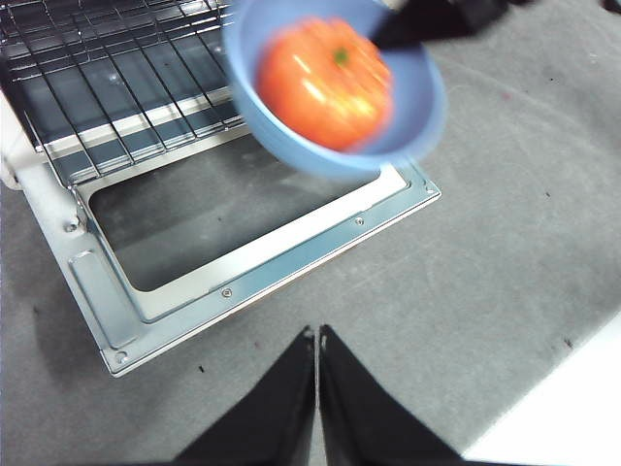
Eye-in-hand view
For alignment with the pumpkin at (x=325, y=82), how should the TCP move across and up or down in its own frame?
Right by 0.3 centimeters / up by 6.4 centimeters.
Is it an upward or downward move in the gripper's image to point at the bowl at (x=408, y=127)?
Up.
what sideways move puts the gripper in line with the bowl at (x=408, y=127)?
Right by 5.7 centimeters.
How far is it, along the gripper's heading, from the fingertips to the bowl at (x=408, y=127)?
18.3 centimeters.
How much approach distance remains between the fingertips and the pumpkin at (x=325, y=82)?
16.4 centimeters.
